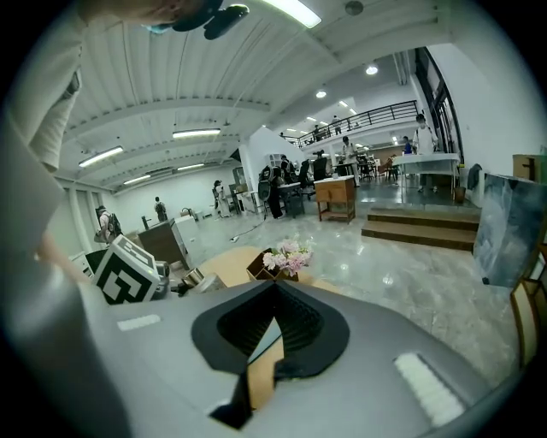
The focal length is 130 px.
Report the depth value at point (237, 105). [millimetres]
Close to 2057 mm.
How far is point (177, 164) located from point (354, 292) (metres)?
6.055 m or so.
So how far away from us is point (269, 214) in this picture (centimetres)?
Point (269, 214) sits about 368.9 cm away.
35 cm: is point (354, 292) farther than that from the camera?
yep
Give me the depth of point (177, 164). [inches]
I'd estimate 160.1 in.
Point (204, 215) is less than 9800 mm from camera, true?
yep
